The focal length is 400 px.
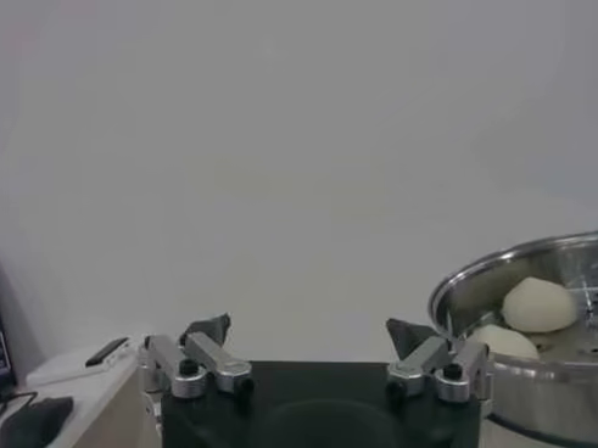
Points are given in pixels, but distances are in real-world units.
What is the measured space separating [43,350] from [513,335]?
2.647 ft

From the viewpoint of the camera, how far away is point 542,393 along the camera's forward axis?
0.304 meters

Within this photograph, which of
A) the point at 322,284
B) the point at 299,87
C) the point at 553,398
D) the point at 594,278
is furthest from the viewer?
the point at 322,284

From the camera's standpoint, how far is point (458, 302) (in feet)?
1.647

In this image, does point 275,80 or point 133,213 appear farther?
point 133,213

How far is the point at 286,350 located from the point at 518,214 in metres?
0.460

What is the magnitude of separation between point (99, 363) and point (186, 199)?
308 mm

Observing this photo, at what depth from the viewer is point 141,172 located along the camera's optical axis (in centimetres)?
69.7

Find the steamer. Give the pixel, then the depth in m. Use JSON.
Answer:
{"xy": [512, 261], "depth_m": 0.516}

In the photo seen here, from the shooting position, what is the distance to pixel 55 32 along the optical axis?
0.671 m

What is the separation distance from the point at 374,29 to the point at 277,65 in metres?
0.164

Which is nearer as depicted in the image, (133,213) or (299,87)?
(299,87)

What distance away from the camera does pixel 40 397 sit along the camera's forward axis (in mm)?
609

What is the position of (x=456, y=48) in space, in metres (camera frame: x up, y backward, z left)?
(0.276, -0.629, -0.246)

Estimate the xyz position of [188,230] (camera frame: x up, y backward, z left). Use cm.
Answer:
(-1.2, -70.7, 19.6)

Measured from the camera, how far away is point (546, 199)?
2.149ft

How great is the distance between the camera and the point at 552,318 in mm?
453

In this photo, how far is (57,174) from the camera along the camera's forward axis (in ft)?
2.325
